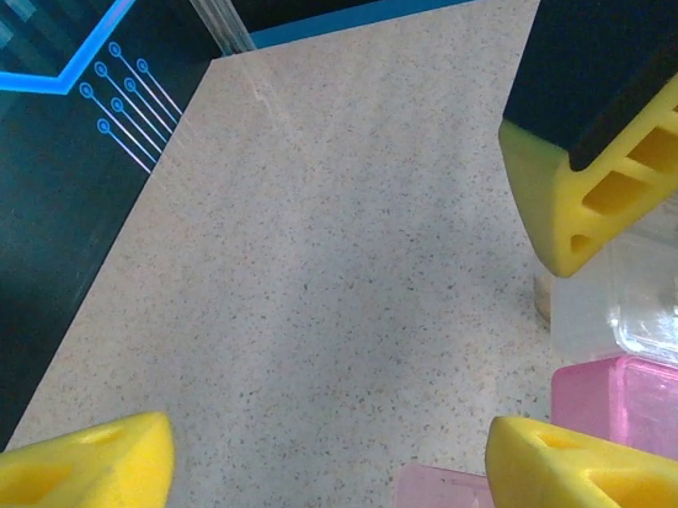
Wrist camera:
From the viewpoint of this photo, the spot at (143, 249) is 54.9cm away.
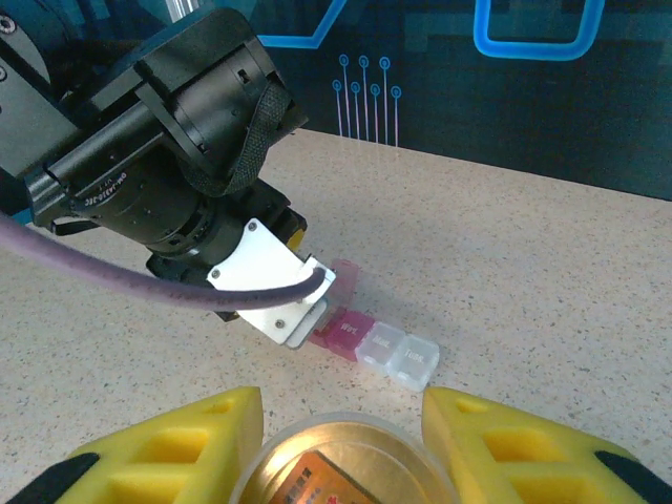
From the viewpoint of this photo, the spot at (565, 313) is 35.8cm away.
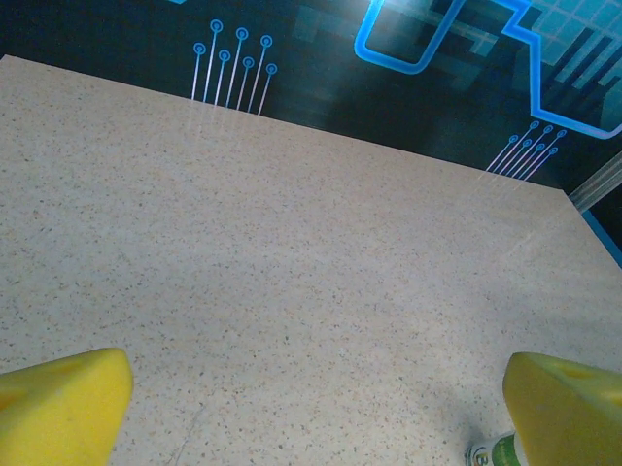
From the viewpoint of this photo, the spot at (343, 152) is 66.7cm away.
